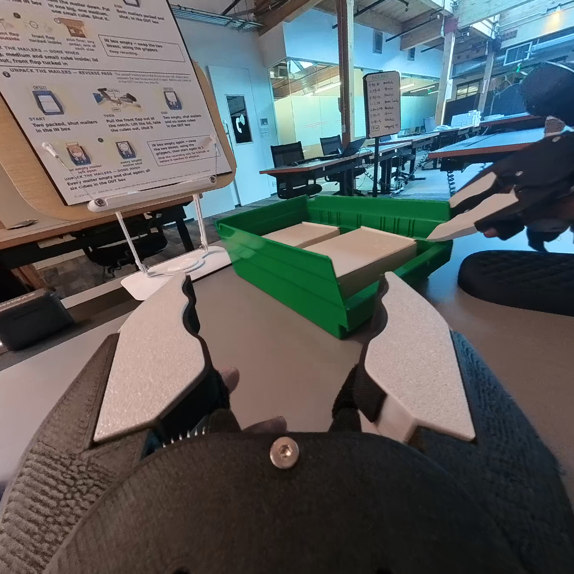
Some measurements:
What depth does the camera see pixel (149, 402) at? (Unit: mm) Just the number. 63
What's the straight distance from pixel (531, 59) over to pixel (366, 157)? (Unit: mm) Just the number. 5286
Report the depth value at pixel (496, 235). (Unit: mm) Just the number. 277
